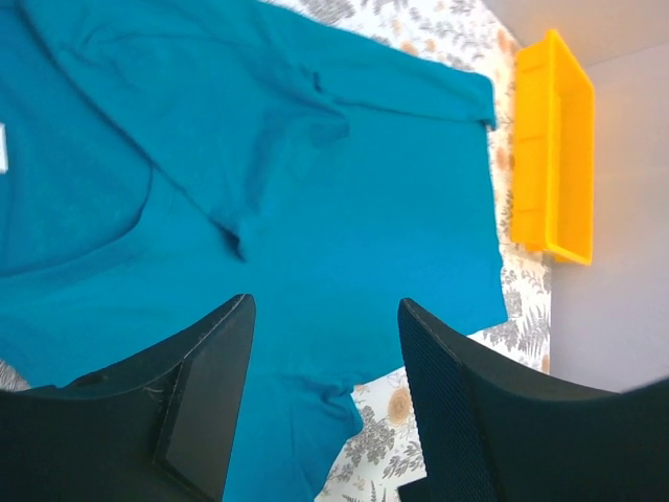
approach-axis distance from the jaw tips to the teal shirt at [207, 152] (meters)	0.172
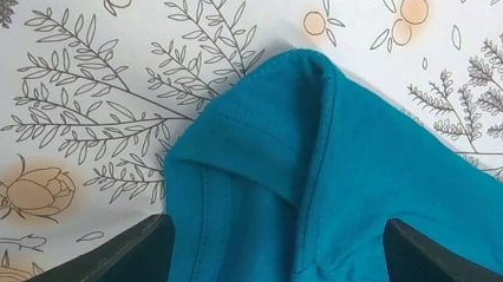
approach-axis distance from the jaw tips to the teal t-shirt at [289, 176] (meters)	0.023
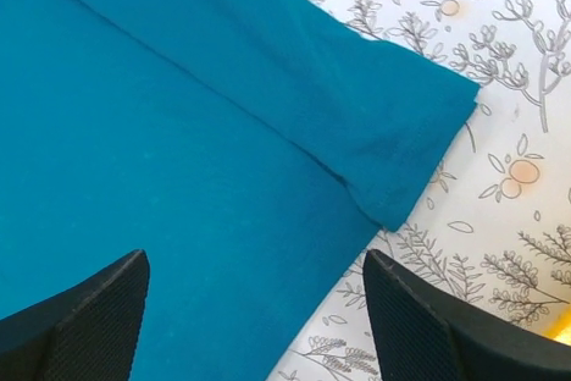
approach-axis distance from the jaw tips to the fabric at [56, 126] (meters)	0.157
